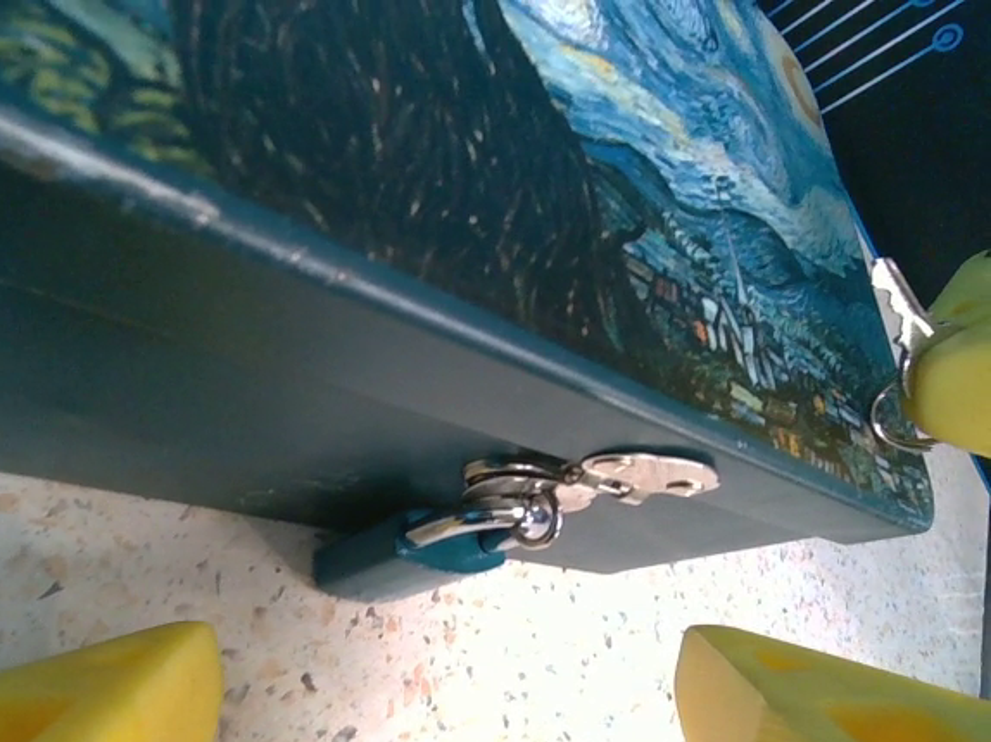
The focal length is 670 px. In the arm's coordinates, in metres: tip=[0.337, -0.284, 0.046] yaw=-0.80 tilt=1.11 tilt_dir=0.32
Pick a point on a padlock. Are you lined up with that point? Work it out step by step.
Padlock: at (401, 553)
Going straight down, the gripper lands at: (318, 677)
Gap right in the picture ≈ -0.002 m
Gap up in the picture ≈ 0.016 m
Picture right, in the arm's axes = (cos(yaw), sin(yaw)) = (cos(-0.80), sin(-0.80)) = (0.697, -0.717)
Picture up, in the arm's axes = (-sin(yaw), cos(yaw)) = (0.717, 0.697)
Move = gap right × picture right + gap up × picture up = -0.002 × (0.697, -0.717) + 0.016 × (0.717, 0.697) = (0.010, 0.013) m
Goal = tip + move = (0.337, -0.284) + (0.010, 0.013) = (0.347, -0.271) m
Length of the move = √(0.010² + 0.013²) = 0.016 m
Lined up (within 0.02 m)? 0.016 < 0.02, so yes
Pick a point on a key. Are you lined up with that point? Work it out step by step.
Key: at (900, 309)
Going straight down, the gripper lands at: (318, 677)
Gap right in the picture ≈ 0.056 m
Gap up in the picture ≈ 0.056 m
Picture right, in the arm's axes = (cos(yaw), sin(yaw)) = (cos(-0.80), sin(-0.80)) = (0.697, -0.717)
Picture up, in the arm's axes = (-sin(yaw), cos(yaw)) = (0.717, 0.697)
Move = gap right × picture right + gap up × picture up = 0.056 × (0.697, -0.717) + 0.056 × (0.717, 0.697) = (0.079, -0.001) m
Goal = tip + move = (0.337, -0.284) + (0.079, -0.001) = (0.416, -0.285) m
Length of the move = √(0.079² + (-0.001)²) = 0.079 m
Lined up (within 0.02 m)? 0.079 ≥ 0.02, so no
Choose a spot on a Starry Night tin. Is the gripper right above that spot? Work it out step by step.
Starry Night tin: at (406, 207)
Going straight down, the gripper lands at: (318, 677)
Gap right in the picture ≈ -0.039 m (as if seen from straight overhead; perspective puts the point's pixel right of the landing spot)
Gap up in the picture ≈ 0.028 m
Picture right, in the arm's axes = (cos(yaw), sin(yaw)) = (cos(-0.80), sin(-0.80)) = (0.697, -0.717)
Picture up, in the arm's axes = (-sin(yaw), cos(yaw)) = (0.717, 0.697)
Move = gap right × picture right + gap up × picture up = -0.039 × (0.697, -0.717) + 0.028 × (0.717, 0.697) = (-0.007, 0.047) m
Goal = tip + move = (0.337, -0.284) + (-0.007, 0.047) = (0.330, -0.237) m
Length of the move = √((-0.007)² + 0.047²) = 0.048 m
Lined up (within 0.02 m)? 0.048 ≥ 0.02, so no
